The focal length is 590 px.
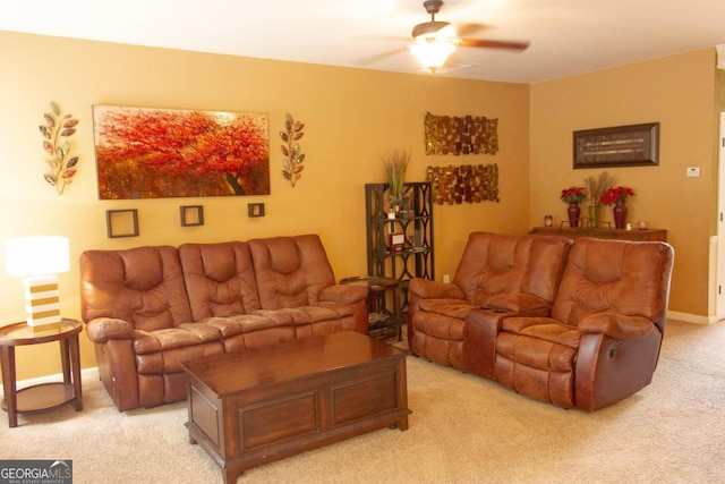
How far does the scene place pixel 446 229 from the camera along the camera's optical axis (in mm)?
6398

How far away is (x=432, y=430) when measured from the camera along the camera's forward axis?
135 inches

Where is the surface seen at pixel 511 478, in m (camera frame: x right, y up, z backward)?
(0.72, -1.14, -2.87)

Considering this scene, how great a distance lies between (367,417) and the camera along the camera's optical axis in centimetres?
331

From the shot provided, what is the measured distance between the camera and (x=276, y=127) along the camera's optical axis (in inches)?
207

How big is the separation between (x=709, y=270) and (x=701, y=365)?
4.66 feet

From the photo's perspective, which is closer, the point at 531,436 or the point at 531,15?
the point at 531,436

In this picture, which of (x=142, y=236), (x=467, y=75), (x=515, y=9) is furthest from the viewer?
(x=467, y=75)

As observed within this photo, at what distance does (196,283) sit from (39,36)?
6.82 feet

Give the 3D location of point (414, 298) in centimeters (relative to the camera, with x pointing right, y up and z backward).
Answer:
(42, -46, -484)

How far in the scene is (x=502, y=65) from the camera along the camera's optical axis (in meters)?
5.80

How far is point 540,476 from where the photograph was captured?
288 centimetres

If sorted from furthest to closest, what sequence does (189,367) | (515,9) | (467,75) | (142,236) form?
(467,75) > (142,236) > (515,9) > (189,367)

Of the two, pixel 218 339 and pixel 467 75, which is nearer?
pixel 218 339

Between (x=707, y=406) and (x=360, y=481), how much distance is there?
90.9 inches

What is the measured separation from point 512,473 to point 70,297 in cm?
337

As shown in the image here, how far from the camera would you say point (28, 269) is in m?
3.68

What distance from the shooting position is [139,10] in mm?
3773

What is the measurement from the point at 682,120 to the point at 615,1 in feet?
7.24

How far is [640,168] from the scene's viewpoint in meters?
5.98

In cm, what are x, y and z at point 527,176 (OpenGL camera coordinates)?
(197, 79, -711)

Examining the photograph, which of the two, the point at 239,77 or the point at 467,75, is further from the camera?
the point at 467,75

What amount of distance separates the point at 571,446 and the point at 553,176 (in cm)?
422
